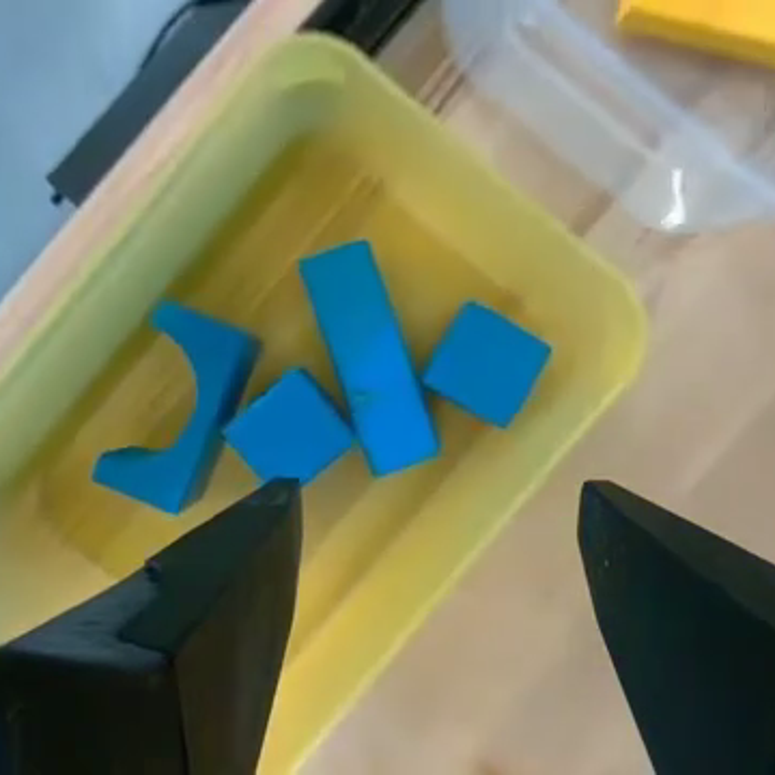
Input: If the yellow block at [756, 31] gets towed away from the middle of the image, which side goes first, left or right?
(A) left (B) right
Output: (B)
Input: Along the camera's left-right direction, which way would the blue block at [358, 326] have to move to get farther from the blue cube at [487, 362]: left or right?
(A) left (B) right
Output: (A)
Input: As the camera sees it, on which side, right or left, is the blue block at [358, 326] free to be touched without a sideways swipe also catching the blue cube at [487, 362]?
(A) right (B) left
Output: (B)
Input: If you crop this photo from the bottom edge upward, is the blue block at [358, 326] the last of the two to be cut away, compared with the yellow block at [756, 31]?
(A) no (B) yes
Output: (A)
Input: A person stands in front of the camera, facing it. Which of their hands, left or right, is nearer to the yellow block at [756, 31]?
(A) left (B) right
Output: (A)
